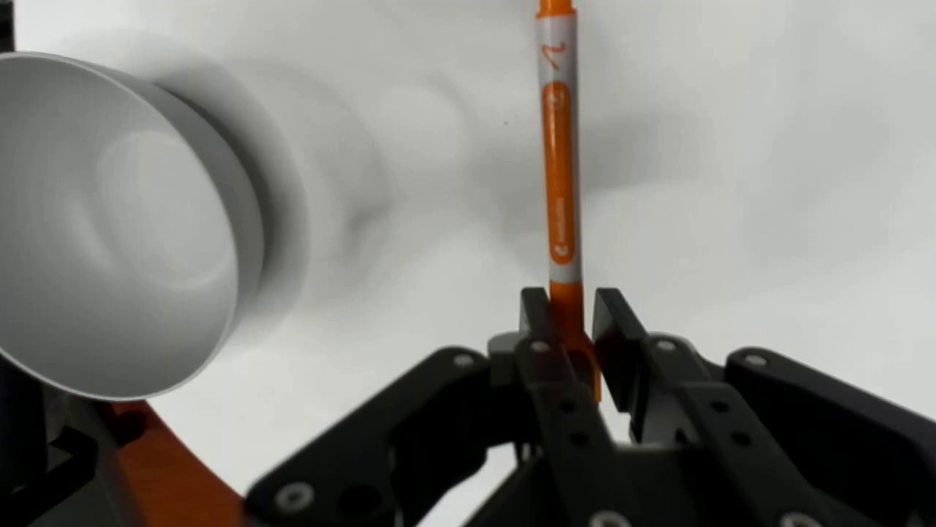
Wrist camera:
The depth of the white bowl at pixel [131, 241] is 31.9 cm.
